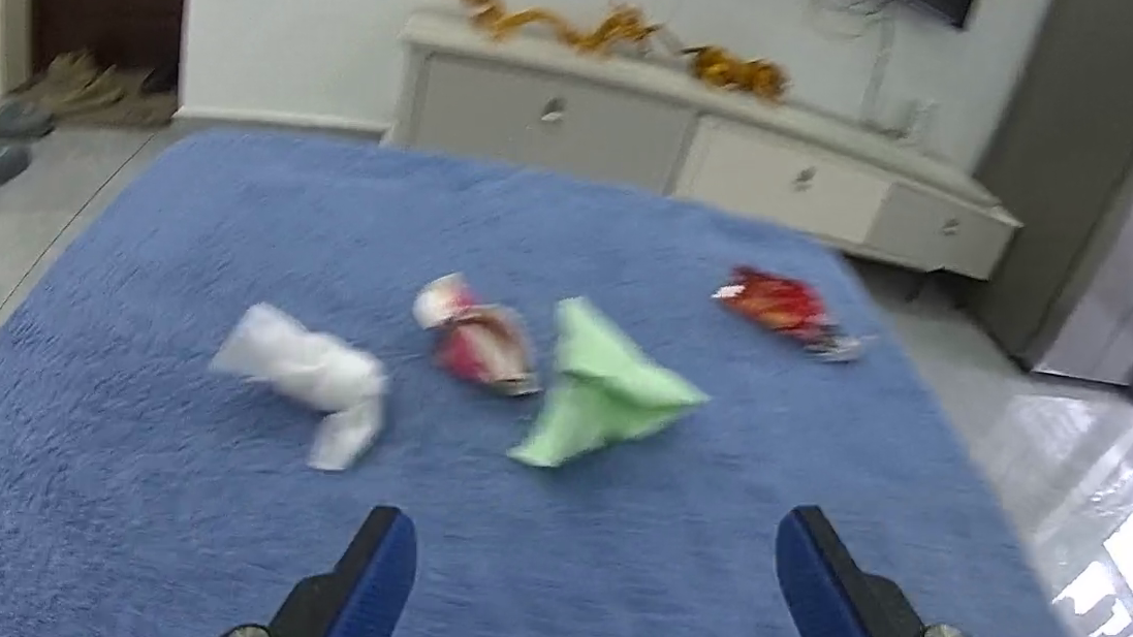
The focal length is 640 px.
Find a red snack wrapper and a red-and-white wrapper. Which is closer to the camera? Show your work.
Red snack wrapper: pixel (778, 301), depth ≈ 40.9 cm
Red-and-white wrapper: pixel (478, 338), depth ≈ 29.1 cm
Comparison: 29.1 < 40.9
Closer: red-and-white wrapper
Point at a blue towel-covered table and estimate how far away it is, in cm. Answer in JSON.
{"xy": [91, 539], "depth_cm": 17.6}
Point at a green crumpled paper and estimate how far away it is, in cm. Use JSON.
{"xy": [602, 389], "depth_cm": 28.1}
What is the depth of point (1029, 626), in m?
0.263
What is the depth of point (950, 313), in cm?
187.1
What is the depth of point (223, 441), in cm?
23.4
